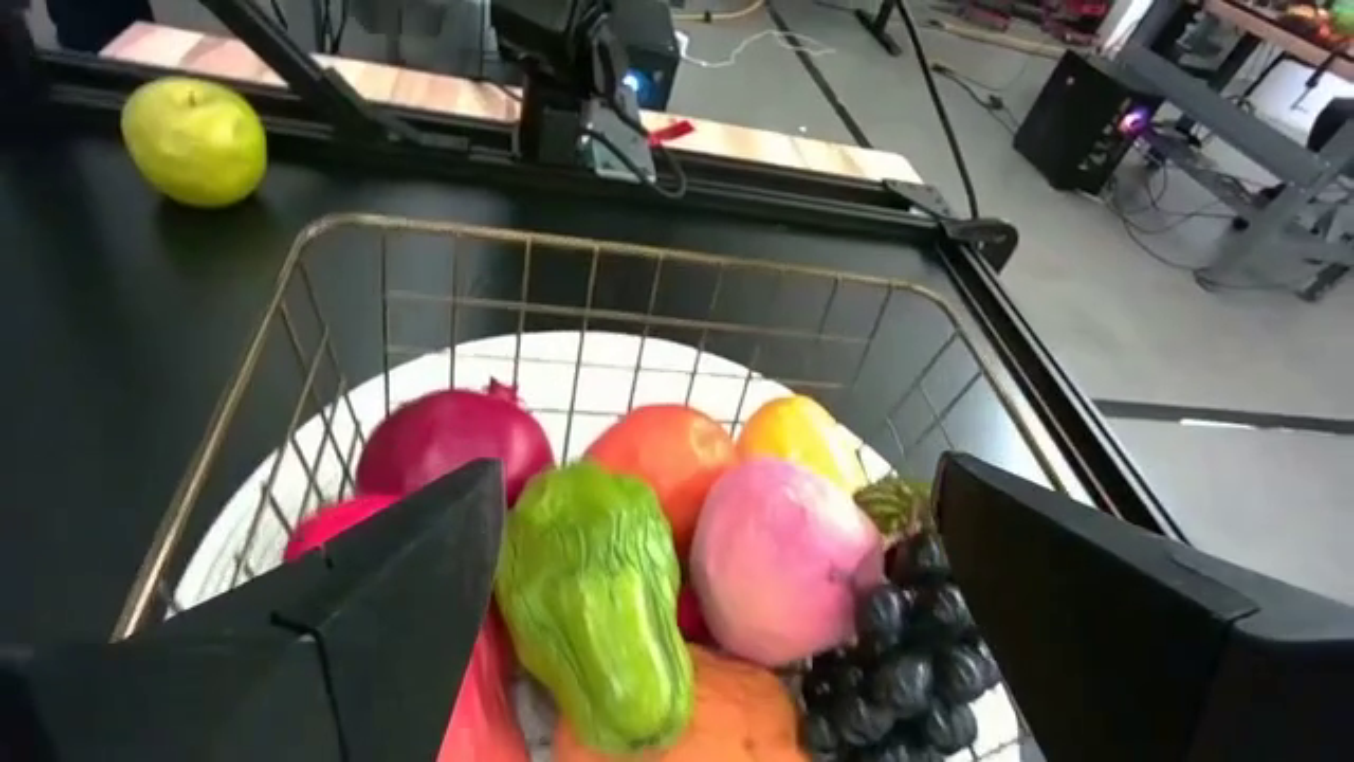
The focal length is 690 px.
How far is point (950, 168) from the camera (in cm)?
296.2
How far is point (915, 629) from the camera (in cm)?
22.2
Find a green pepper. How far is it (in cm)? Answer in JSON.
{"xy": [593, 604], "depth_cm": 21.0}
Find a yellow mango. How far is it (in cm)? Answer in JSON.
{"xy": [804, 441], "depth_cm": 31.8}
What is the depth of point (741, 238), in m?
0.566
